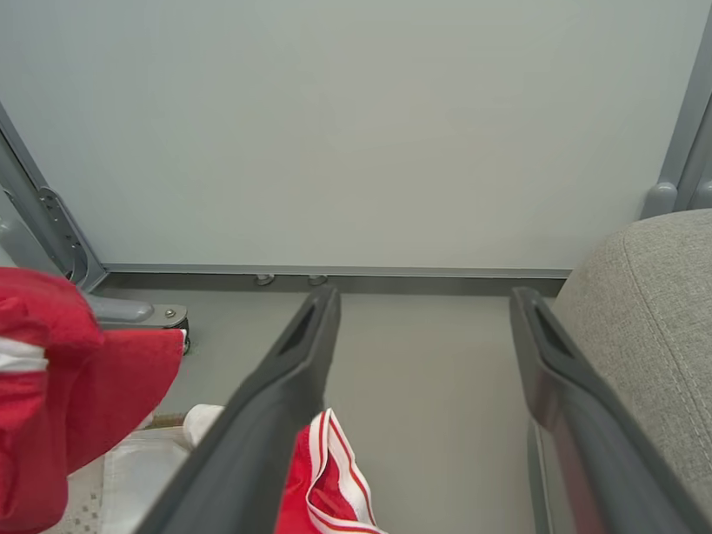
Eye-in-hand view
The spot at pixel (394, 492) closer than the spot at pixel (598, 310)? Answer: No.
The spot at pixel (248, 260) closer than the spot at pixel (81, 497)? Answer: No.
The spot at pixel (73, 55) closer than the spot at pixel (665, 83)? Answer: No.
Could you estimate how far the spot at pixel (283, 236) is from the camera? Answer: Approx. 720 mm.
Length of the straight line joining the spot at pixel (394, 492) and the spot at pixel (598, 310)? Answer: Approx. 340 mm.
